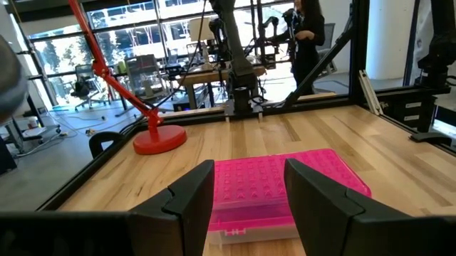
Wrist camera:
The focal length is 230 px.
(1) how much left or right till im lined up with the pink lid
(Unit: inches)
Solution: That's 0.6 inches to the right.
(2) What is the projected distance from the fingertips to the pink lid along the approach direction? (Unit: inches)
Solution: Still 5.2 inches.
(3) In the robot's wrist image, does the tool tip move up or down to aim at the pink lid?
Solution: That's a move down.
